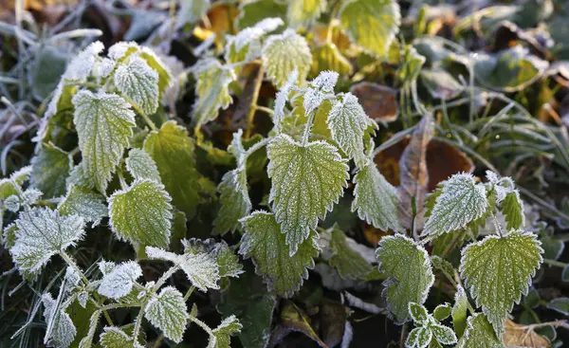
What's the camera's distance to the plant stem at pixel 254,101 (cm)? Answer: 52.3 cm
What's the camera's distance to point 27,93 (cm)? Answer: 62.0 cm
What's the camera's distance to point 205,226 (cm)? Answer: 50.2 cm
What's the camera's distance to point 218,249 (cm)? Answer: 45.6 cm
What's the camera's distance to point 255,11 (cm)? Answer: 58.5 cm
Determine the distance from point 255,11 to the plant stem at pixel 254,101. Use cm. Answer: 9.0 cm
